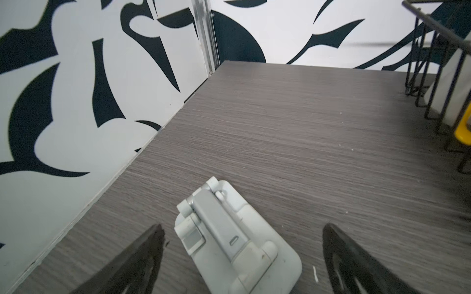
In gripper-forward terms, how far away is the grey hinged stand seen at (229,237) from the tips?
To be level with the grey hinged stand seen at (229,237), the gripper must still advance 2.7cm.

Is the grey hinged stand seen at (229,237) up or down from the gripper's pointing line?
In the end effector's frame, the vertical direction toward the grey hinged stand seen at (229,237) is down.

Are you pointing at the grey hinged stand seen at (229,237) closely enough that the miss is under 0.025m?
no

